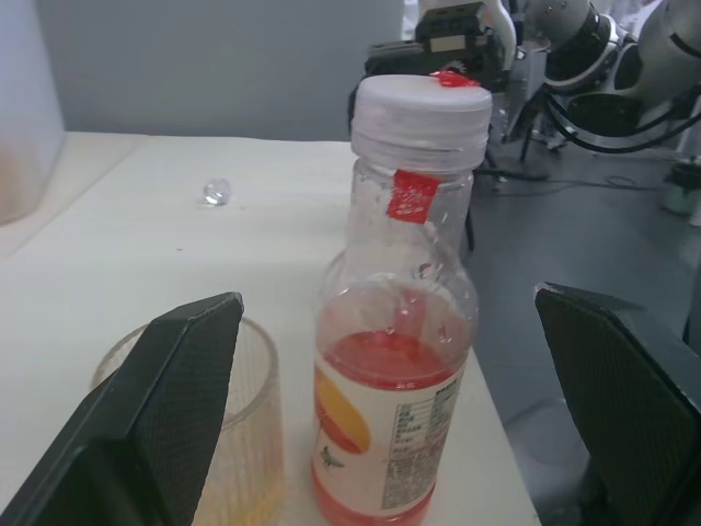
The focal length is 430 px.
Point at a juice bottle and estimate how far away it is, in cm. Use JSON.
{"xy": [398, 315], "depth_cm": 15.0}
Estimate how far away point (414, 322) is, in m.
0.152
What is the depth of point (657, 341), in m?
0.068
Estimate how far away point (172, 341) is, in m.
0.070
